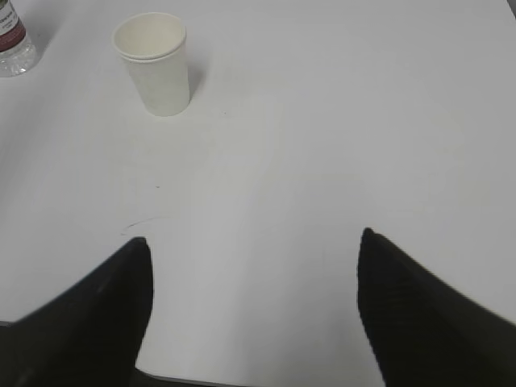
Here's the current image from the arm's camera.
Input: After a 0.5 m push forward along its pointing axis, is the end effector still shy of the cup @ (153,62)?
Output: No
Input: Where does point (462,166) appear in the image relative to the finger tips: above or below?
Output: Above
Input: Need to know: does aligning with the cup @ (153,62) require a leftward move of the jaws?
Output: Yes
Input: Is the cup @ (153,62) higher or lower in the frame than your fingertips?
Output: Higher
